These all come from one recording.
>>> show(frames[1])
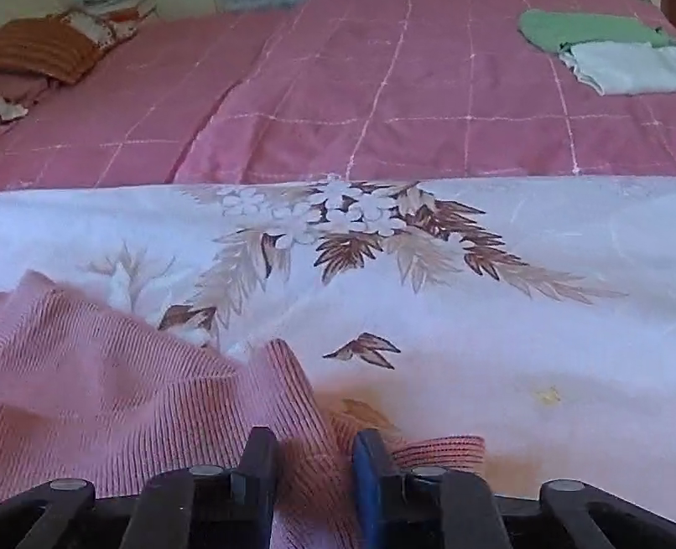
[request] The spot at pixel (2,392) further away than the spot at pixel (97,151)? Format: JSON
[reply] {"answer": false}
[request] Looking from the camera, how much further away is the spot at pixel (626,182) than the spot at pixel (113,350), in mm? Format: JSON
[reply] {"answer_mm": 48}
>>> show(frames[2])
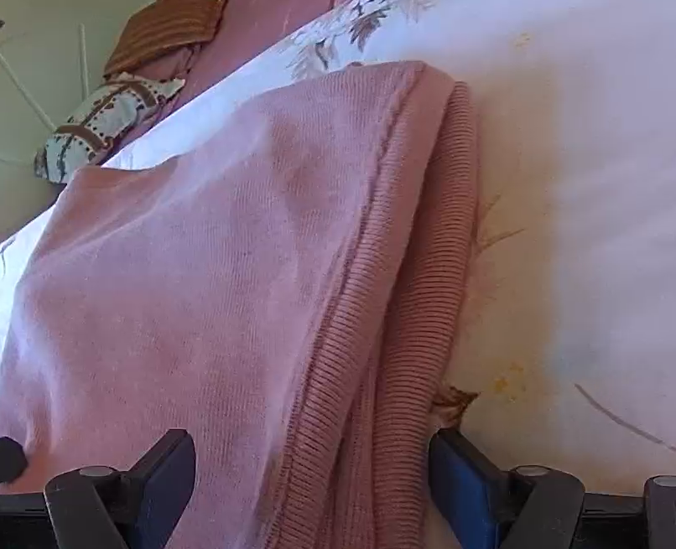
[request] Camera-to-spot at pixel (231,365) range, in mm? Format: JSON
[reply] {"answer_mm": 155}
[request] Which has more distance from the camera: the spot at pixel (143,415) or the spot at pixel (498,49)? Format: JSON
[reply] {"answer": "spot at pixel (498,49)"}
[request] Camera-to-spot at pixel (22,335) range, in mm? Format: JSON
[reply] {"answer_mm": 231}
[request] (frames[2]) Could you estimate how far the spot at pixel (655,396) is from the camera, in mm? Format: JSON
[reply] {"answer_mm": 118}
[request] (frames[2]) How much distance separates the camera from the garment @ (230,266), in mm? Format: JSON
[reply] {"answer_mm": 176}
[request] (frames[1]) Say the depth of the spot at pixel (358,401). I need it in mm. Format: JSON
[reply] {"answer_mm": 186}
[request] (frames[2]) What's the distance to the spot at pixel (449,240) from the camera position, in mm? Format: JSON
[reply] {"answer_mm": 175}
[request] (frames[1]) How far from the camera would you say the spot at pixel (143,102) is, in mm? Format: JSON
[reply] {"answer_mm": 1246}
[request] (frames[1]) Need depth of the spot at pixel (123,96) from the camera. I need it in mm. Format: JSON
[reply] {"answer_mm": 1300}
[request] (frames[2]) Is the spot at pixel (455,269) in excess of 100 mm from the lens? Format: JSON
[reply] {"answer": true}
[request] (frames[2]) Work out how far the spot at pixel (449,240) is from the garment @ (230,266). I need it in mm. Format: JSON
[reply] {"answer_mm": 62}
